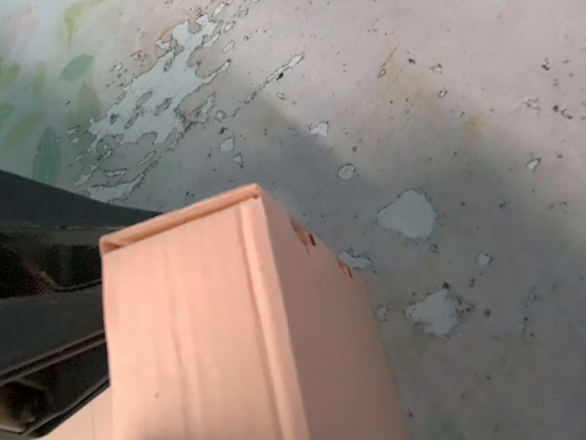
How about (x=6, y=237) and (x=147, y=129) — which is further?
(x=147, y=129)

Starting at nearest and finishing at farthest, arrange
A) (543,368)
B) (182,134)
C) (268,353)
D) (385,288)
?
(268,353) → (543,368) → (385,288) → (182,134)

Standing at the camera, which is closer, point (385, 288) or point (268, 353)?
point (268, 353)

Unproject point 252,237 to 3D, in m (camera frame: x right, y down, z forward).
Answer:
(-0.008, 0.003, 0.108)

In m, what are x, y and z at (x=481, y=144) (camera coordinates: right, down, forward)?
(0.071, -0.027, 0.194)

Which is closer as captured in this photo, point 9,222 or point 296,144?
point 9,222

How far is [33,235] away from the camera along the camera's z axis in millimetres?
140

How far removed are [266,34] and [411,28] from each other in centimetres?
7.3

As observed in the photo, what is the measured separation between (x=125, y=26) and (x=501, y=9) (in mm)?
209

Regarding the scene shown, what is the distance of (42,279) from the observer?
0.163 meters

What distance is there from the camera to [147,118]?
27.7 cm

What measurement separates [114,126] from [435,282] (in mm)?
192

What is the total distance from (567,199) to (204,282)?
13.3 cm

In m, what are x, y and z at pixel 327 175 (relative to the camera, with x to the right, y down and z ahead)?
(0.015, -0.018, 0.220)

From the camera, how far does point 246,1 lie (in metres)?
0.263

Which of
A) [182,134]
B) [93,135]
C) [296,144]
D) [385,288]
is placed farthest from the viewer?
[93,135]

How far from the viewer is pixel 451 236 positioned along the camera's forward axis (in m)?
0.192

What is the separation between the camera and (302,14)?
0.245 metres

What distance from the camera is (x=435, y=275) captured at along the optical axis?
0.628 ft

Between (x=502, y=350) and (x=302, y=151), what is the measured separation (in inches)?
4.27

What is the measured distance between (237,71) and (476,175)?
0.414 feet

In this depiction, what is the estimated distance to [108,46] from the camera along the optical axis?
0.306 metres

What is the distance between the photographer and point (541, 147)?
0.605 ft
